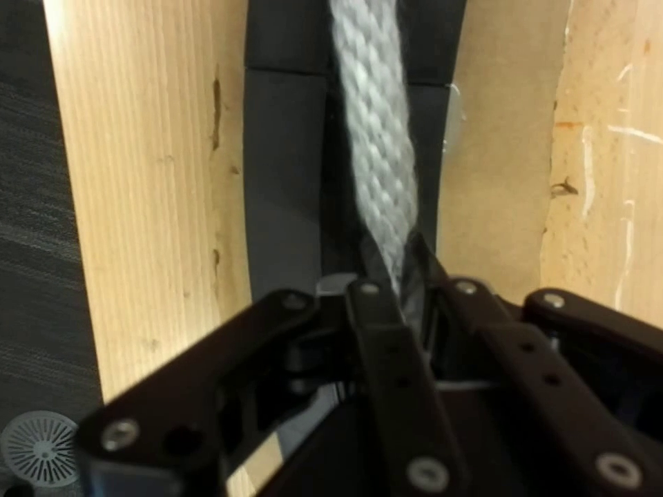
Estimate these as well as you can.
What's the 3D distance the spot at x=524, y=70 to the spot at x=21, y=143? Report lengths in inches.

45.9 inches

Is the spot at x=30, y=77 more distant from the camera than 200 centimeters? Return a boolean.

False

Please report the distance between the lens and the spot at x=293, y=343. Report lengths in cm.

11.8 centimeters

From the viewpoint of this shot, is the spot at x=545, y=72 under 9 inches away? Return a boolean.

True

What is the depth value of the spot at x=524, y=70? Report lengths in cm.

17.4 centimeters

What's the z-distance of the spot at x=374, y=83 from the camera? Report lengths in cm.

14.6 centimeters

